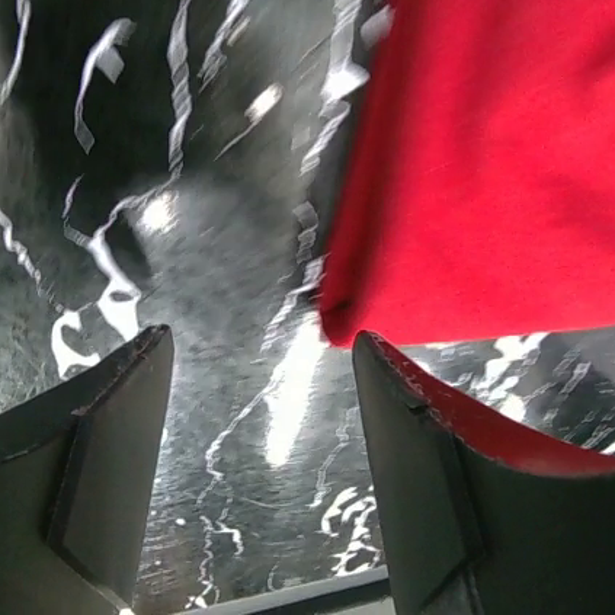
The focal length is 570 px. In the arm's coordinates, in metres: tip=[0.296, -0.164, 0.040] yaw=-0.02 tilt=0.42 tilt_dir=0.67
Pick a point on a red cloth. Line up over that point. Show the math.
Red cloth: pixel (540, 178)
Going straight down, the gripper lands at: (235, 289)
Gap right in the image ≈ 0.082 m
Gap up in the image ≈ 0.035 m
Image right, in the arm's axes = (cos(yaw), sin(yaw)) = (cos(-0.02), sin(-0.02)) = (1.000, -0.020)
Image up, in the arm's axes = (-sin(yaw), cos(yaw)) = (0.020, 1.000)
Move = gap right · image right + gap up · image up = 0.082 · (1.000, -0.020) + 0.035 · (0.020, 1.000) = (0.083, 0.033) m
Goal = tip + move = (0.296, -0.164) + (0.083, 0.033) = (0.379, -0.131) m
Distance to move = √(0.083² + 0.033²) = 0.089 m
Lined up before moving (within 0.02 m)? 0.089 ≥ 0.02, so no
